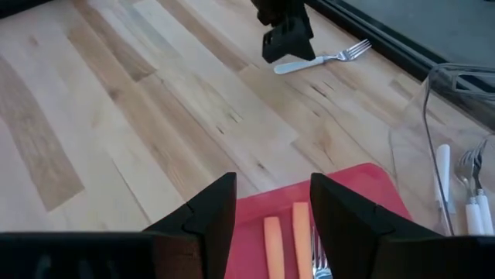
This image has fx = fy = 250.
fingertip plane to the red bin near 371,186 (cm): 13.1
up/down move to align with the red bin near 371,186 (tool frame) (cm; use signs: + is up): -8.0
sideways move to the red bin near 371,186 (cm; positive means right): +11.4
